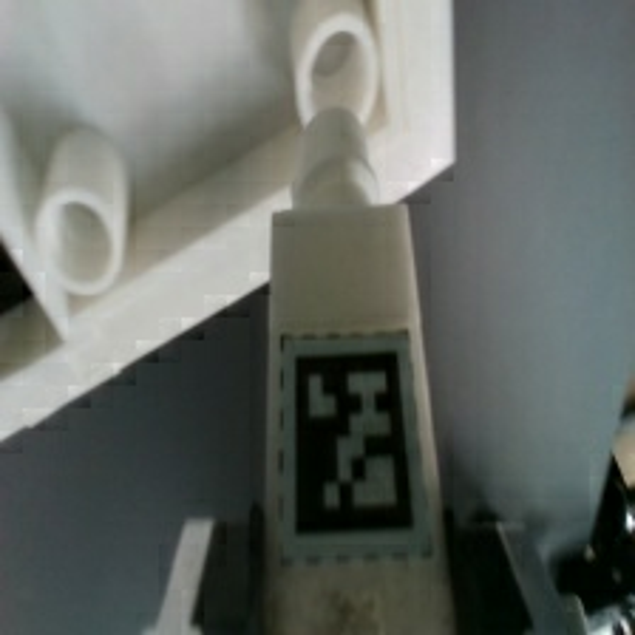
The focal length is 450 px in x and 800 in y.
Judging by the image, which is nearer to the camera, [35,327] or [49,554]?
[35,327]

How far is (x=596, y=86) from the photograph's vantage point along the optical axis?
245 mm

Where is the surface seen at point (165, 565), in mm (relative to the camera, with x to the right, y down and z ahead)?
(-124, 113, 357)

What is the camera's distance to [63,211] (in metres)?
0.20

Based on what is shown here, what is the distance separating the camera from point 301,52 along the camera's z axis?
0.18m

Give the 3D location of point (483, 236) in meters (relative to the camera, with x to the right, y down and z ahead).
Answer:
(0.099, -0.026, 0.275)

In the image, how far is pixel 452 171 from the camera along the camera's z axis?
250mm

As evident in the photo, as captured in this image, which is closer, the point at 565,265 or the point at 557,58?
the point at 557,58

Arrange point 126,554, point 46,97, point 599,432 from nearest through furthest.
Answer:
point 46,97 < point 126,554 < point 599,432

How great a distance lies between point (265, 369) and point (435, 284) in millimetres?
113

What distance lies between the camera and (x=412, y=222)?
0.851 ft

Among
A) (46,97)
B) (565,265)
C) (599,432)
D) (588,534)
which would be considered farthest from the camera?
(588,534)

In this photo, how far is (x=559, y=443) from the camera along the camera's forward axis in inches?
15.56

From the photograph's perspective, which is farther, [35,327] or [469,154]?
[469,154]

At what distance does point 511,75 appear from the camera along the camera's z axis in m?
0.23

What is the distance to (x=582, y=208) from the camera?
0.923 ft

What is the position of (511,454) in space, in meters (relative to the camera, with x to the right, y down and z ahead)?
(0.163, 0.069, 0.387)

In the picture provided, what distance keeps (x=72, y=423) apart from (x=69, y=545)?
7.9cm

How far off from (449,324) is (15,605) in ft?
1.12

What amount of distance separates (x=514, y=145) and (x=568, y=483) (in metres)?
0.26

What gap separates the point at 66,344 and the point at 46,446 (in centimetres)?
8.9

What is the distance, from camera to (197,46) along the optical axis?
194mm
